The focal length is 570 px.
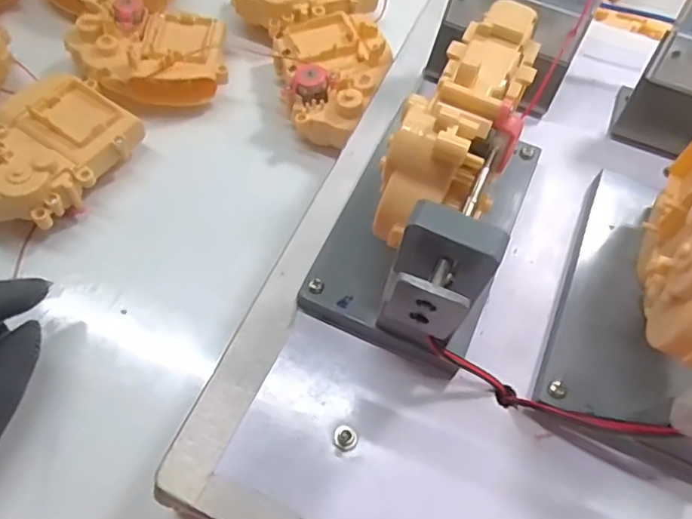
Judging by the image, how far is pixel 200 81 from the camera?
353 mm

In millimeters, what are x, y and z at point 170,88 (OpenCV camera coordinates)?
(-110, -107, 352)

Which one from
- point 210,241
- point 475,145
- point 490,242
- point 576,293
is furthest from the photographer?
point 210,241

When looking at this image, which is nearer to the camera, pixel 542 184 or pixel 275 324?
pixel 275 324

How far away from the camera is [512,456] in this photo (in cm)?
21.1

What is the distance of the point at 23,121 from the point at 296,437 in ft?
0.798

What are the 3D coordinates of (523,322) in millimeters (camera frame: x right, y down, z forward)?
(72, 26, 236)

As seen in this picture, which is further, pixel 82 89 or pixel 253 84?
pixel 253 84

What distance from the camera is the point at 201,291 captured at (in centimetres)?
30.9

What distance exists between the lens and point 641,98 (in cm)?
27.8

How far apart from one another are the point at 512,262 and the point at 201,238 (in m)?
0.170

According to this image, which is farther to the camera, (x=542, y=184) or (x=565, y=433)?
(x=542, y=184)

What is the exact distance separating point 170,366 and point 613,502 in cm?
20.4

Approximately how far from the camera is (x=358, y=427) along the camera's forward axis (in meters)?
0.212

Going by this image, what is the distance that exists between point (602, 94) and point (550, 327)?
143 mm

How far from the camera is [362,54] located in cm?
36.1

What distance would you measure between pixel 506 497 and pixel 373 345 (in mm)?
71

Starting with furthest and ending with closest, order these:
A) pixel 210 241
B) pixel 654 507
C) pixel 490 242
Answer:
pixel 210 241, pixel 654 507, pixel 490 242

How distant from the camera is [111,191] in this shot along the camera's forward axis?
33.2cm

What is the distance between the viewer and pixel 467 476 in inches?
8.16

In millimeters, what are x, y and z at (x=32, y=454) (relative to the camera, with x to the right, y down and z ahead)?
(-148, 92, 260)

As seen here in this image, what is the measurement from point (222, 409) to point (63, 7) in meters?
0.332

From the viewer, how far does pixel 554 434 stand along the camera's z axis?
216mm
